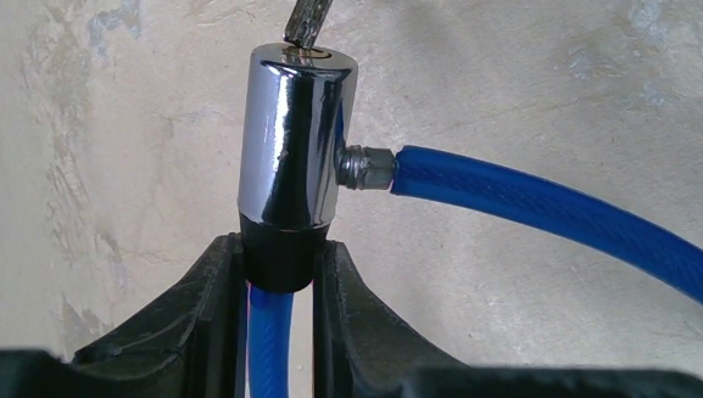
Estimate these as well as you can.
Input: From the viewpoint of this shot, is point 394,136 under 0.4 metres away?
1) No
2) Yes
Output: 2)
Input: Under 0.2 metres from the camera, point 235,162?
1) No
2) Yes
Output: 1)
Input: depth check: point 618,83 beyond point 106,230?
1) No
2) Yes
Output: 1)
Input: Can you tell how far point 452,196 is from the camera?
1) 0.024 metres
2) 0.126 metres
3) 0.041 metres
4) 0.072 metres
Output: 2)
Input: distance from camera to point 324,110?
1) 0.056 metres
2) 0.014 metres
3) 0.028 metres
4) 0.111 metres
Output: 4)
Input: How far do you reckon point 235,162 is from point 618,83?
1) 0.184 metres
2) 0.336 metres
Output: 1)
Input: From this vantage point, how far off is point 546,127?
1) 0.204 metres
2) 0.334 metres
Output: 1)
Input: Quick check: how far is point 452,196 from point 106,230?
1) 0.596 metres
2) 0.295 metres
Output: 2)
